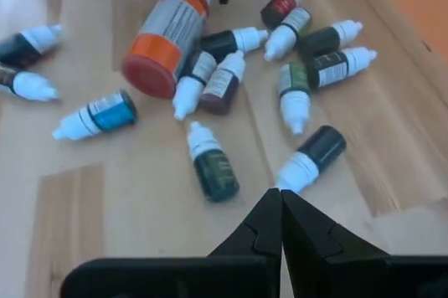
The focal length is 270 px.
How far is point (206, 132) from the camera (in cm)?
15.2
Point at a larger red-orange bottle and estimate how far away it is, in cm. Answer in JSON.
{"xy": [155, 59], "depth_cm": 16.2}
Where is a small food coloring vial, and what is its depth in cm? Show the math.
Position in the image: (318, 151)
Opposite edges: (297, 149), (321, 172)
Span in the image = √((321 - 297)² + (172 - 149)²) = 33 px
Actual span ≈ 1.7 cm
Depth = focal length · actual span / span in the image = 270 · 1.7 / 33 = 13.9 cm
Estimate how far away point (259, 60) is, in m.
0.197
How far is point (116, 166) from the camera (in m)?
0.161
